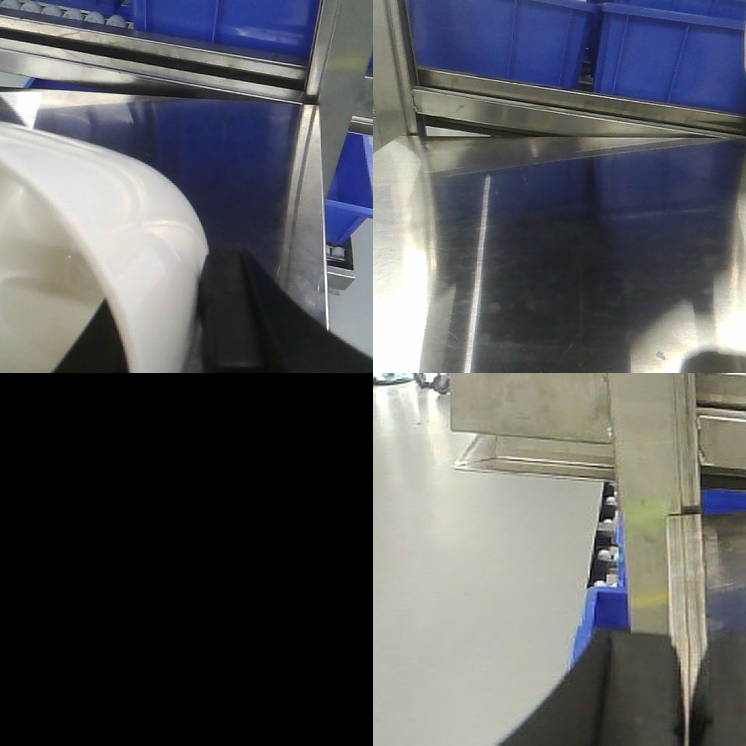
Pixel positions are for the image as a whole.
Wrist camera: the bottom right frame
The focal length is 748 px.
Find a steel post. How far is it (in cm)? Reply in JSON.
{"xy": [640, 385], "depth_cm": 53.4}
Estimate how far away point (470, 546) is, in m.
2.34
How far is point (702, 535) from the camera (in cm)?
53.8
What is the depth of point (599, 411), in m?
0.59
